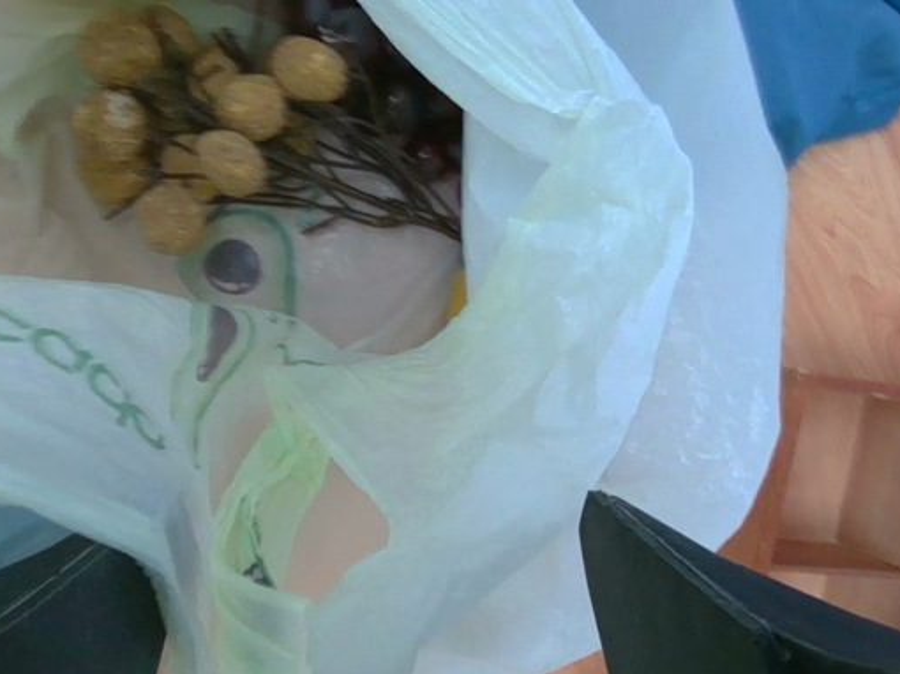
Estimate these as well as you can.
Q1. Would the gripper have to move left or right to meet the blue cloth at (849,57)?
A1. right

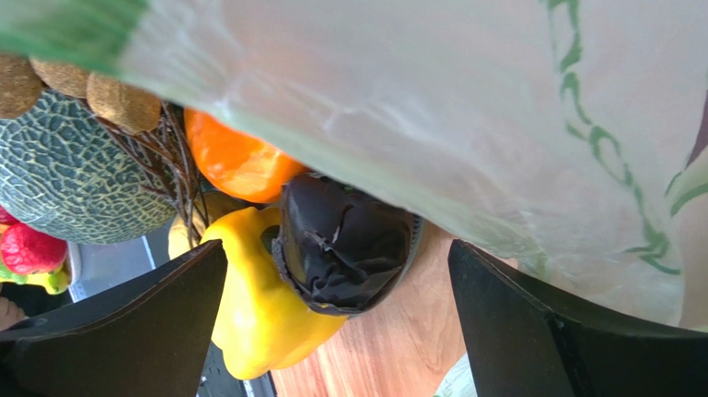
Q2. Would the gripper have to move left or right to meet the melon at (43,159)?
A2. left

